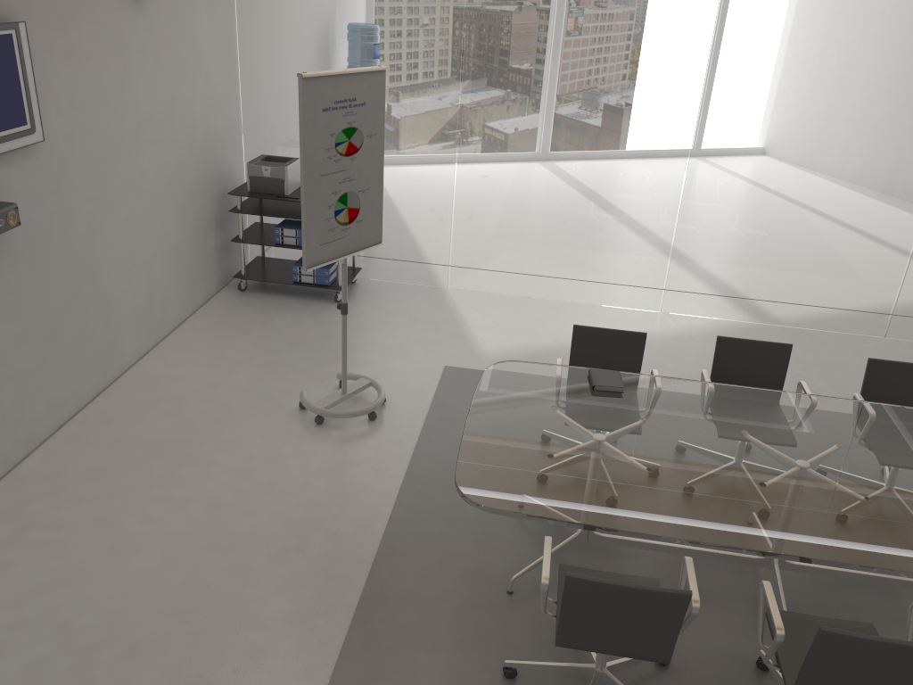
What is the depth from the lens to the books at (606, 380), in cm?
409.4
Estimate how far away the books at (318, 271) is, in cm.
671.9
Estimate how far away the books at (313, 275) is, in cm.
674.9
